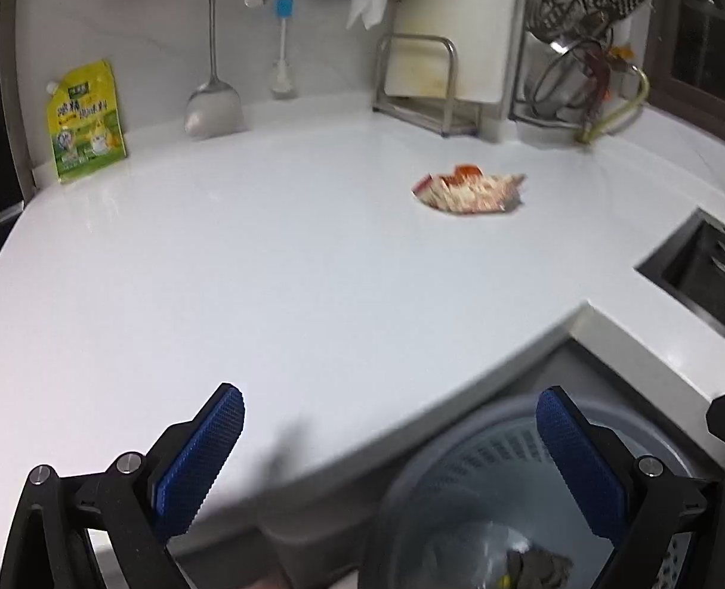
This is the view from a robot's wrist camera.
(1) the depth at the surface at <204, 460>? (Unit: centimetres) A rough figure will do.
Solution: Around 8 centimetres.
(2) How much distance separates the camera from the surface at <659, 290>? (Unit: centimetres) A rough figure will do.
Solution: The camera is 25 centimetres from the surface at <659, 290>.
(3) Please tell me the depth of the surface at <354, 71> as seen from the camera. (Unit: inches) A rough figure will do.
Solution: Close to 25 inches.
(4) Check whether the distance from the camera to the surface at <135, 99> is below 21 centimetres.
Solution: No
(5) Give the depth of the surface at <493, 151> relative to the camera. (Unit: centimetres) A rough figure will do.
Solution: Roughly 51 centimetres.
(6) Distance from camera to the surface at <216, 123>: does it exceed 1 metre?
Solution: No
